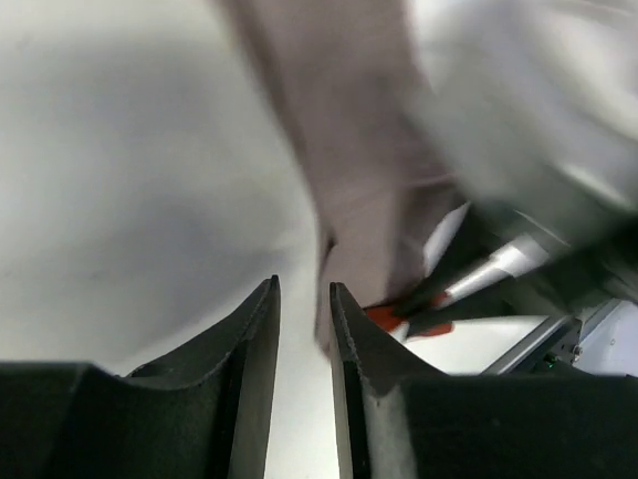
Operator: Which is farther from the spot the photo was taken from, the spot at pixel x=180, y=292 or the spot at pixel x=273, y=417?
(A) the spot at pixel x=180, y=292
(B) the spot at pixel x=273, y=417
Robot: B
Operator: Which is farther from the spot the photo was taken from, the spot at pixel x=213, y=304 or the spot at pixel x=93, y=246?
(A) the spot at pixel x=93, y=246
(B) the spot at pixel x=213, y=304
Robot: B
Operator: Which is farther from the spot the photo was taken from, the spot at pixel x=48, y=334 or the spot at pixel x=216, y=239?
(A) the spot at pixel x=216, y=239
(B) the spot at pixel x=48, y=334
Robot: A
